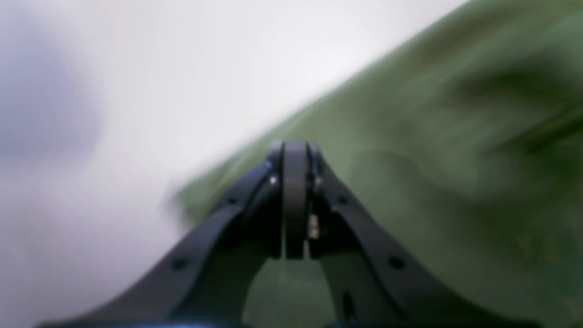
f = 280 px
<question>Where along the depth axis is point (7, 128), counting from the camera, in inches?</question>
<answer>Looks like 9.3 inches.</answer>
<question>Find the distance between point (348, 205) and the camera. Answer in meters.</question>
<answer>Roughly 0.083 meters.</answer>
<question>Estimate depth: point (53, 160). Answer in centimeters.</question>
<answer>It's about 22.7 centimeters away.</answer>
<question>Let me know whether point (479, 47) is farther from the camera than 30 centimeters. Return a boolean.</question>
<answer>False</answer>
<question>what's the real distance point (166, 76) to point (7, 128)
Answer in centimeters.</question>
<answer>About 15.6 centimeters apart.</answer>
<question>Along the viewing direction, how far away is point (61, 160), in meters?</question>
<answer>About 0.226 meters.</answer>
